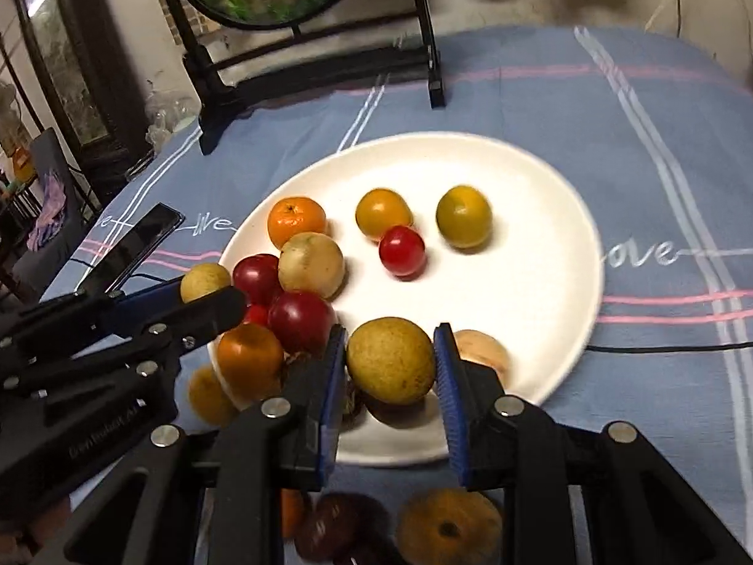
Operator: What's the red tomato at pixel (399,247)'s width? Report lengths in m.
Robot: 0.028 metres
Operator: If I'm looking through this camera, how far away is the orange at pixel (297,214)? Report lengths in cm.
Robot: 26.3 centimetres
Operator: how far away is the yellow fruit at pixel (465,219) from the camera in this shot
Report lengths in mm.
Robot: 232 millimetres
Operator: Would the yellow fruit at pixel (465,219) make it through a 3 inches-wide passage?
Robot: yes
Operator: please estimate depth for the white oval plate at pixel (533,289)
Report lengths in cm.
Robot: 21.5 centimetres
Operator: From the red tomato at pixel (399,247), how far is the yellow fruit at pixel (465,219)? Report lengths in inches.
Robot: 1.7 inches
